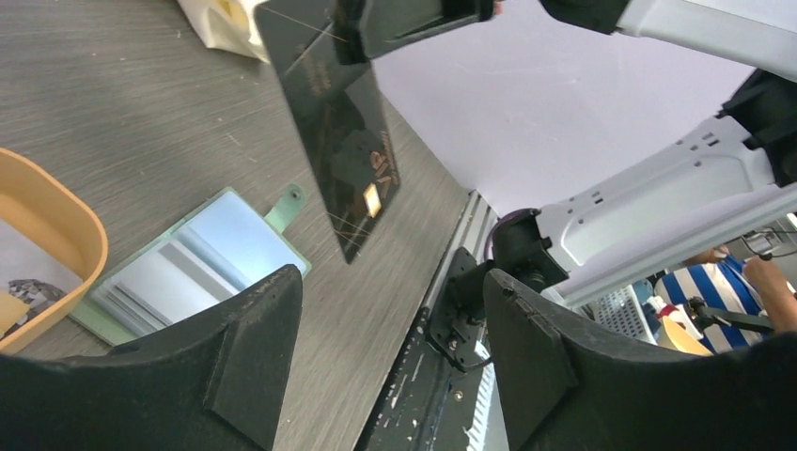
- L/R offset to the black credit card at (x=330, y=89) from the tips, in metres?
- 0.019 m left
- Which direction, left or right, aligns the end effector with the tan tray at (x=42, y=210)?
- Left
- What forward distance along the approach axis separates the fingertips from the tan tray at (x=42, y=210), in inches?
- 2.9 in
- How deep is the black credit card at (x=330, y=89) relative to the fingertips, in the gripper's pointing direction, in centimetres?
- 3.3 cm
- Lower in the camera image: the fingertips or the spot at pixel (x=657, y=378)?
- The spot at pixel (x=657, y=378)
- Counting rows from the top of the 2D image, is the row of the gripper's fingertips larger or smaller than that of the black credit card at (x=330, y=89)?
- Larger
